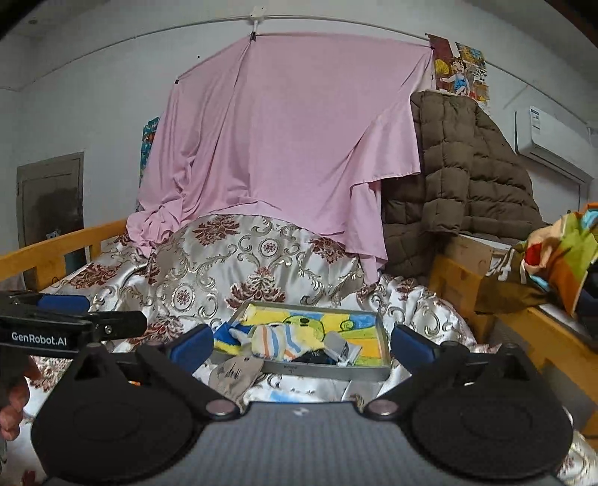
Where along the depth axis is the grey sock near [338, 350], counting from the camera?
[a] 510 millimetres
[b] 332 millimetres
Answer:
a
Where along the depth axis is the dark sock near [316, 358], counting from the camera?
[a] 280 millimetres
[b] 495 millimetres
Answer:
b
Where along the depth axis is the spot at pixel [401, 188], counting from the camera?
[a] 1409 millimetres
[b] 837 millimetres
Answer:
b
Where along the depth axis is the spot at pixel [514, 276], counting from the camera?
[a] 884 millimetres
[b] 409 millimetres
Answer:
b
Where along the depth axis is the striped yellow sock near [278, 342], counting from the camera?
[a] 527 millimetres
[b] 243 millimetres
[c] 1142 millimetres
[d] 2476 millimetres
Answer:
a
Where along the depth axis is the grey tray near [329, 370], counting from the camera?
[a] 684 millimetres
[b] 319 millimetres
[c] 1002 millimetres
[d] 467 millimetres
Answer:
d
